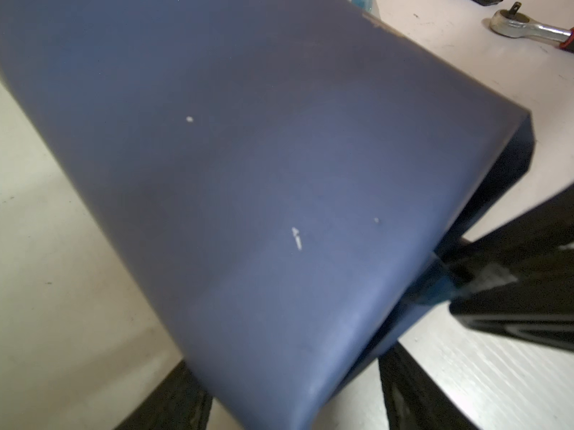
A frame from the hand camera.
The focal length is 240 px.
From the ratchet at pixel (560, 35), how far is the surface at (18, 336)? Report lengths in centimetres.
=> Close to 49.7 centimetres.
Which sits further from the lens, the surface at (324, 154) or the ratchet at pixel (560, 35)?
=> Farther: the ratchet at pixel (560, 35)
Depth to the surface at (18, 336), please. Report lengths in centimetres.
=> It's roughly 11.9 centimetres from the lens.
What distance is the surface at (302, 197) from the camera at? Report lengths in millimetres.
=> Roughly 66 millimetres.
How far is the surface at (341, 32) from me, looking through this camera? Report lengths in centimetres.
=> 9.6 centimetres, roughly.
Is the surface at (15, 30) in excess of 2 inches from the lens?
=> yes
